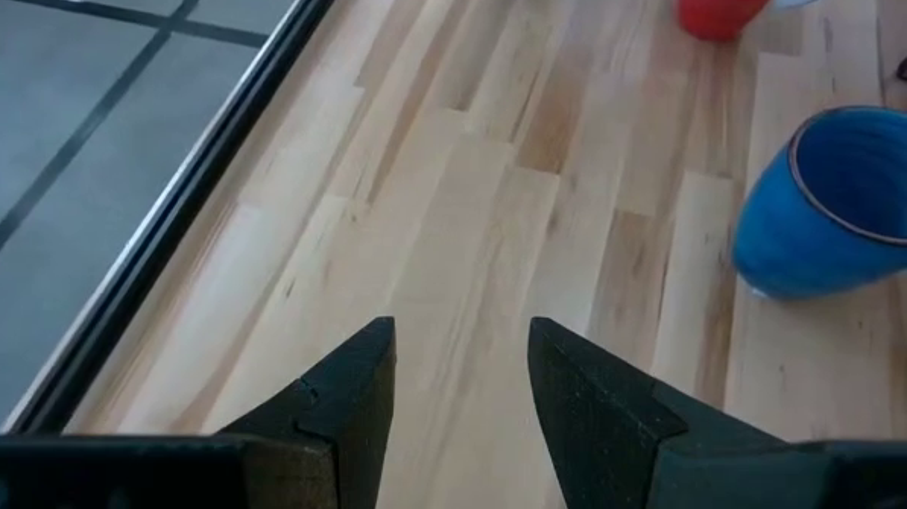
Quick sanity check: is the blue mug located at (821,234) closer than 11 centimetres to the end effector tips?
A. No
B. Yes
A

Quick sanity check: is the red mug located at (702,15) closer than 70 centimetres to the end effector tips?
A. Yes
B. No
A

